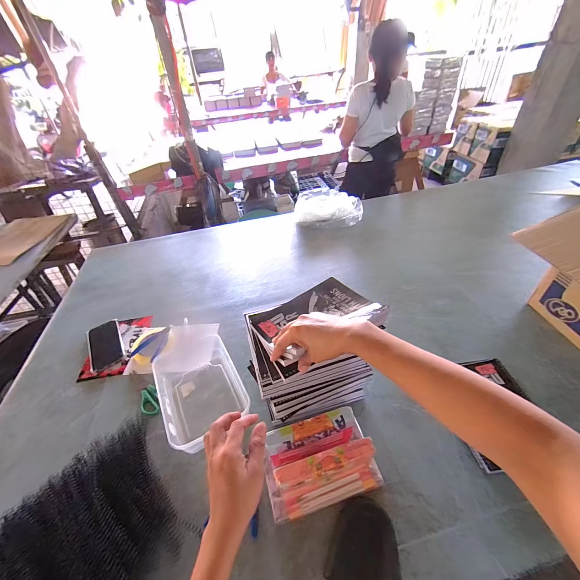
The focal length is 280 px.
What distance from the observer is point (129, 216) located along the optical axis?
207.0cm

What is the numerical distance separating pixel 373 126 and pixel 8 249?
2.258 meters

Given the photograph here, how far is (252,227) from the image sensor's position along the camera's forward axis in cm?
130.3

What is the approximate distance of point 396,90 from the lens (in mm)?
1583

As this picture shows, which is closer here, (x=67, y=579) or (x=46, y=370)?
(x=67, y=579)

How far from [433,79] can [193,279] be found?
96.41 inches

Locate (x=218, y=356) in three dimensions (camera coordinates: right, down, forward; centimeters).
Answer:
(-18.1, 16.9, 70.7)

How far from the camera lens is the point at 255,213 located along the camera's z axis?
99.26 inches

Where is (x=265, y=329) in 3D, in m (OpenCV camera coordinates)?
(-0.043, 0.069, 0.483)

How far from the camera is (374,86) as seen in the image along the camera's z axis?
1.559 m

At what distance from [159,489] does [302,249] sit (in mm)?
807

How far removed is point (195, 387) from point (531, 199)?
157.3 centimetres

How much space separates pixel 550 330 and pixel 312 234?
775 mm

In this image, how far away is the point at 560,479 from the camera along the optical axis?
0.725 ft

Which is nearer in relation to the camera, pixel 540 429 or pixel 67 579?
pixel 540 429

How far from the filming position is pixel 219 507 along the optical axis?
0.308m

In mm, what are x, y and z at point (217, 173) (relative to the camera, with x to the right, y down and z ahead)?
(-520, -838, 2007)

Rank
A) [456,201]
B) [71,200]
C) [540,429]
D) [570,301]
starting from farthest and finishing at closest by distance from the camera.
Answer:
[71,200]
[456,201]
[570,301]
[540,429]

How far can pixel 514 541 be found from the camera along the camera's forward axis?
1.370ft

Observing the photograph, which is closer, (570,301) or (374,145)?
(570,301)

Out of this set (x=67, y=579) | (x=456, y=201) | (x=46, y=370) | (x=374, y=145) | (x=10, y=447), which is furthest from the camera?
(x=374, y=145)

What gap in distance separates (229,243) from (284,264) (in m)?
0.349

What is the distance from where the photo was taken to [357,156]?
6.239 feet
